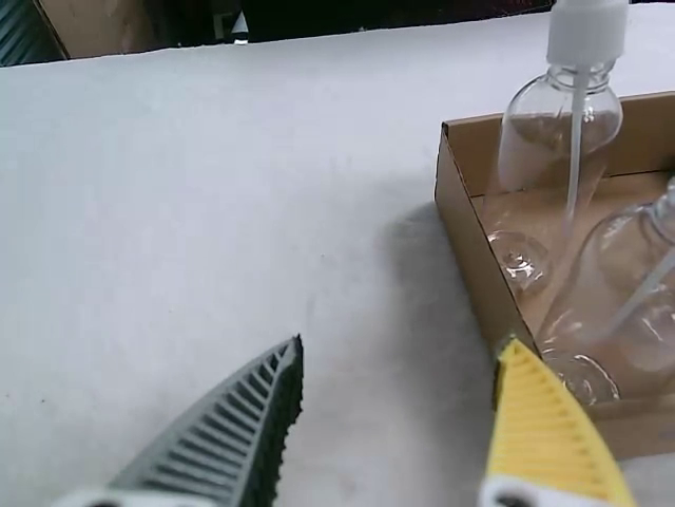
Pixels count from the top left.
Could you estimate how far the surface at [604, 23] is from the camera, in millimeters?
Its depth is about 156 millimeters.

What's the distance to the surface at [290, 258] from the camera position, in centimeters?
Looks like 28.5 centimeters.

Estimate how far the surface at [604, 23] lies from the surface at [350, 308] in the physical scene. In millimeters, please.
Straight line: 167 millimeters.

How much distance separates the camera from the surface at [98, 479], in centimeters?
Approximately 21.3 centimeters.

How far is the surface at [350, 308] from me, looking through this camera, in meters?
0.258 meters from the camera.

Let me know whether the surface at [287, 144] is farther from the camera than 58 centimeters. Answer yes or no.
No.

